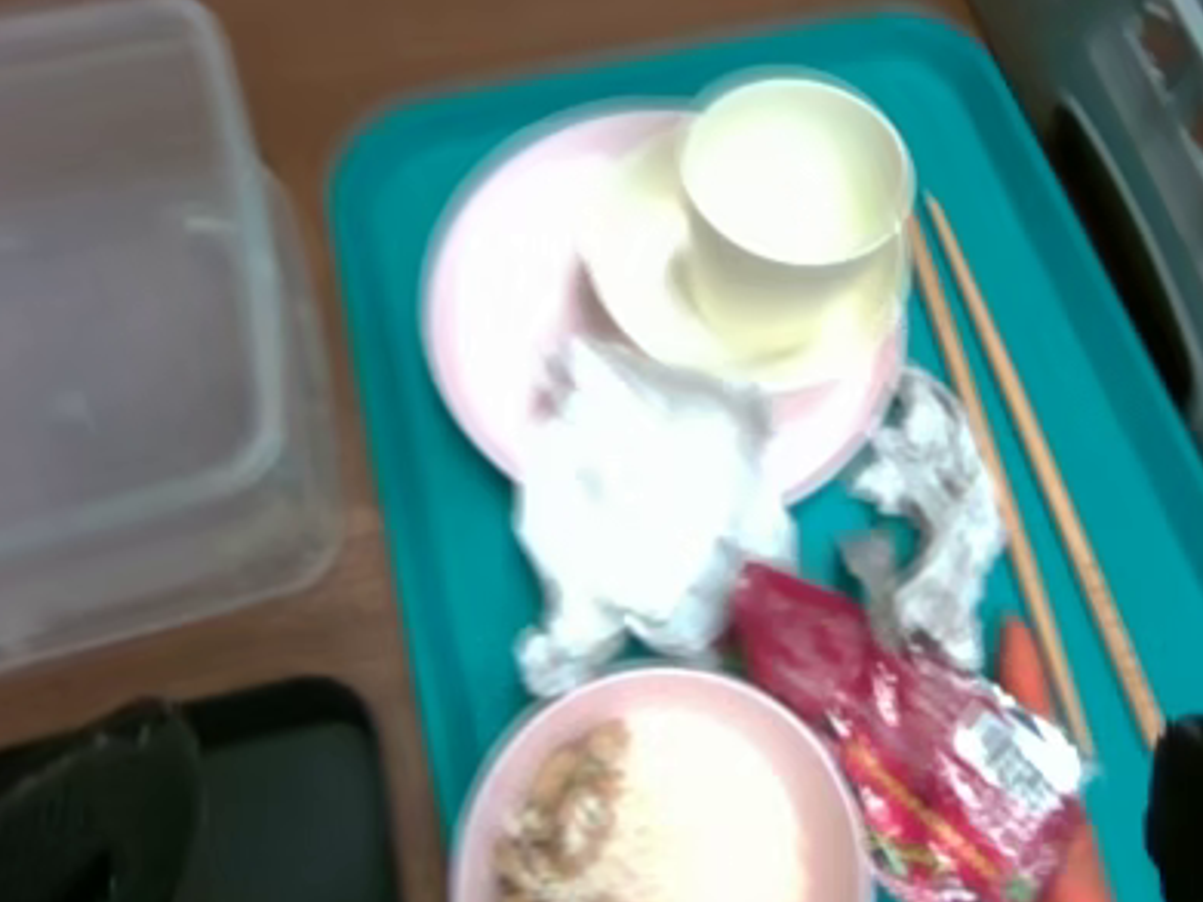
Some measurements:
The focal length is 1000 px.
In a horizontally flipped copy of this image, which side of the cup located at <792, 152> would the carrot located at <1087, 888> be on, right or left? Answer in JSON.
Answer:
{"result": "left"}
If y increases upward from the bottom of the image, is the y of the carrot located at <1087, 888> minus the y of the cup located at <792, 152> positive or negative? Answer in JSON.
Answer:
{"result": "negative"}
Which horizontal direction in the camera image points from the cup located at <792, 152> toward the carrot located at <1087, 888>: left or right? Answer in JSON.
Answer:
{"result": "right"}
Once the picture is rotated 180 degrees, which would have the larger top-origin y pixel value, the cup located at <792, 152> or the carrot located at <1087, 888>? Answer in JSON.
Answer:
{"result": "the cup"}
